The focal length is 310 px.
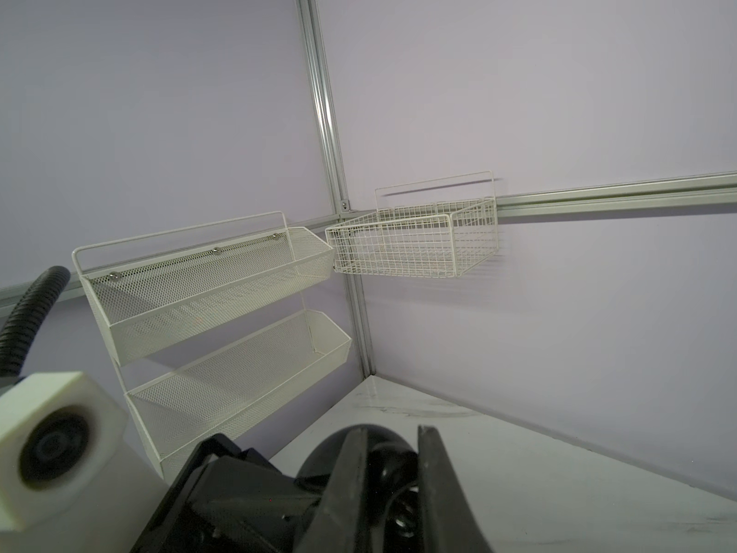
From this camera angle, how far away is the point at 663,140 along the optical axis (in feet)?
1.135

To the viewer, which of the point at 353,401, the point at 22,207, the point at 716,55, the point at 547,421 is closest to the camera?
the point at 716,55

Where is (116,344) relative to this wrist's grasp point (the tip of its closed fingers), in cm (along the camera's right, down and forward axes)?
(-29.0, 2.3, 27.6)

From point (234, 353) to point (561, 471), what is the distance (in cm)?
58.0

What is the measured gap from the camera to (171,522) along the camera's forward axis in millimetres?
134

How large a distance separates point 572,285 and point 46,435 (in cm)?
55.6

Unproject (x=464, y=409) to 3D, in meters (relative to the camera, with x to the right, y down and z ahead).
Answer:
(0.202, 0.257, 0.638)

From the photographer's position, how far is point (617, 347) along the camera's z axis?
0.446 meters

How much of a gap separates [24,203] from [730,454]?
0.974 meters

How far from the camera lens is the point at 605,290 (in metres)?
0.437

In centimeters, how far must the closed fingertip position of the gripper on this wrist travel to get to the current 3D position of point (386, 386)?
70.5

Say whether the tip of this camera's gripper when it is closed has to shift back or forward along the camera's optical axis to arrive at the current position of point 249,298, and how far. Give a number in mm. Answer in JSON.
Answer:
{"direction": "forward", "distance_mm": 389}

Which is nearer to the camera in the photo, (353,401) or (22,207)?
(22,207)

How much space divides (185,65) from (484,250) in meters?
0.583

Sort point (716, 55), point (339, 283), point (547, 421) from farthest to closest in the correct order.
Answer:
1. point (339, 283)
2. point (547, 421)
3. point (716, 55)

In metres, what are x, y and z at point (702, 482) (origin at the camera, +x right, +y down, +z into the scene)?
(0.484, 0.278, 0.420)

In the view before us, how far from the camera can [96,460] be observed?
0.384 ft

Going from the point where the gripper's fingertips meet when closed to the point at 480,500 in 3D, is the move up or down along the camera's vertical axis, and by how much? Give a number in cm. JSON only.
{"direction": "down", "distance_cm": 26.3}

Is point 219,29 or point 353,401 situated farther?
point 353,401

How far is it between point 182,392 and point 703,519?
0.753 meters

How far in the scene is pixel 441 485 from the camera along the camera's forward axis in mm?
64

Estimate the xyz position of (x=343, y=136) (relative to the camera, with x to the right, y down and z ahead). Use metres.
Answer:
(-0.054, -0.300, 0.710)

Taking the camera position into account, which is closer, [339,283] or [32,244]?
[32,244]

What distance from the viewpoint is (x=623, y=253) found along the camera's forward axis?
0.408 m

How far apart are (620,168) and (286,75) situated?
0.632 meters

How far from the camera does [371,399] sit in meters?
0.735

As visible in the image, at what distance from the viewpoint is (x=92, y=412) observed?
0.380ft
